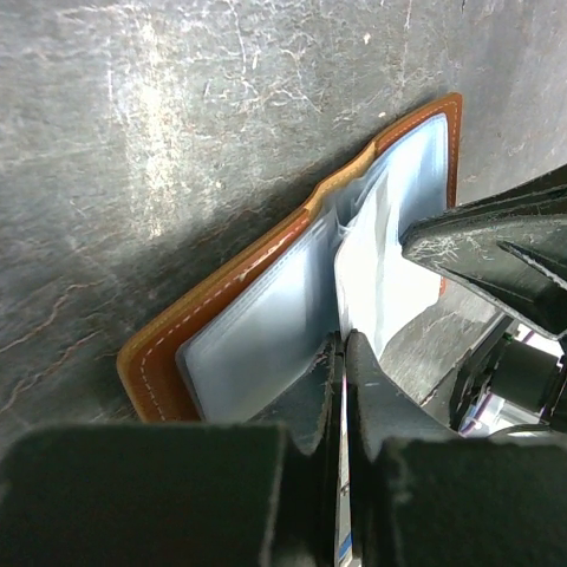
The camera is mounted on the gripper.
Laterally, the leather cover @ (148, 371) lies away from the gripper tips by 4.1cm left.
